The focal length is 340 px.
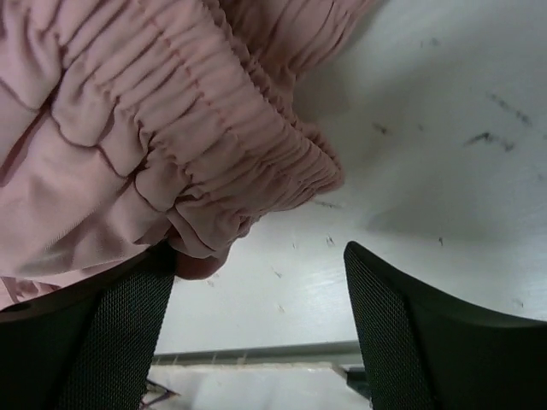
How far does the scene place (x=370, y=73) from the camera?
105 millimetres

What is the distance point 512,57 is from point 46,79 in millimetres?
120

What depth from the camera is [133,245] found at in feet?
0.341

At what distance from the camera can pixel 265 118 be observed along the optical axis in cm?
8.6

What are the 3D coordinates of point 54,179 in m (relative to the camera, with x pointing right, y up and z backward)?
(-0.059, 0.008, -0.089)

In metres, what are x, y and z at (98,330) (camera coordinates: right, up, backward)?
(-0.045, -0.031, -0.084)

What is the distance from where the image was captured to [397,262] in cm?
17.1

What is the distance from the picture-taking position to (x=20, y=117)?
8.0 centimetres

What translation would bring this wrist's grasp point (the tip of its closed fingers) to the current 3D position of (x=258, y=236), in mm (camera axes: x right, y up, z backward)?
(-2, 2, -37)

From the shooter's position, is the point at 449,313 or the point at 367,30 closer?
the point at 449,313

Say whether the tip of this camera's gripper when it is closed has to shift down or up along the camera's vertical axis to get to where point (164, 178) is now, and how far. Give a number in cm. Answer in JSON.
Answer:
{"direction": "up", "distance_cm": 2.5}

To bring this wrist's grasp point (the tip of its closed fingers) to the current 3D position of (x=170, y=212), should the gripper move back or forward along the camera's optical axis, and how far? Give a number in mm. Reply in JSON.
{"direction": "back", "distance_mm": 50}

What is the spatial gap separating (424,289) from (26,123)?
0.365 feet

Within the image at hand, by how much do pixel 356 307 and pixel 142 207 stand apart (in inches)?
3.44

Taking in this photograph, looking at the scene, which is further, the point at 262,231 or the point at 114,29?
the point at 262,231

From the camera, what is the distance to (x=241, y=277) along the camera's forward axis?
226 mm

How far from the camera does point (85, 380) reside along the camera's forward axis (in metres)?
0.079

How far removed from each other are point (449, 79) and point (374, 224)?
0.234 feet

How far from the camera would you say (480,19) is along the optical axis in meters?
0.088

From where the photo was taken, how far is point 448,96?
0.341ft

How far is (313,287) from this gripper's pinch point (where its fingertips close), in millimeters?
77

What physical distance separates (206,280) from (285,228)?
0.323ft

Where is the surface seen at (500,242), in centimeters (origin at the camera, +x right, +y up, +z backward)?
(9.7, -1.4, -14.2)

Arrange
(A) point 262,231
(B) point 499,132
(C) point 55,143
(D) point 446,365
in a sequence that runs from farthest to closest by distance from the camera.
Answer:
(A) point 262,231, (B) point 499,132, (C) point 55,143, (D) point 446,365

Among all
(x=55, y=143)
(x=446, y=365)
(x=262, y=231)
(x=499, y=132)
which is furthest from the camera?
(x=262, y=231)

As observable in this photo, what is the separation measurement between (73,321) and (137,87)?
0.055m
